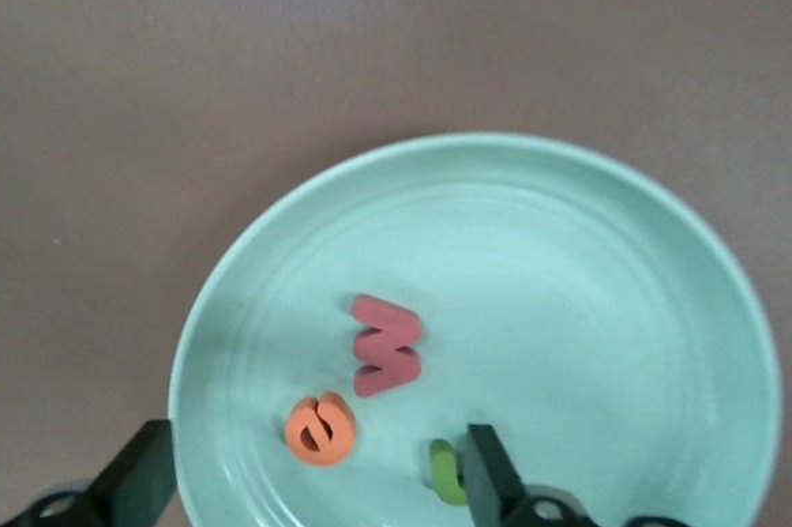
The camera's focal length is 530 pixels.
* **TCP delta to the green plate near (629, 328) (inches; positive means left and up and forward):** [-4.2, +1.1, +0.9]
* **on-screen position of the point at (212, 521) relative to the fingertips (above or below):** below
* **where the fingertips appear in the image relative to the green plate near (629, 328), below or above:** below
